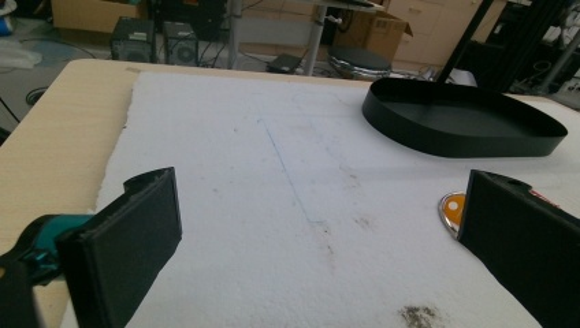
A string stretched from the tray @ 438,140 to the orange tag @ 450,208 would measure 0.093 m.
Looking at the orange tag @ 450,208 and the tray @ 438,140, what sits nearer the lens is the orange tag.
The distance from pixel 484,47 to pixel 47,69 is 3.161 m.
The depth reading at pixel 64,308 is 0.149 m.
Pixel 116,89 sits 0.347 m from the camera.
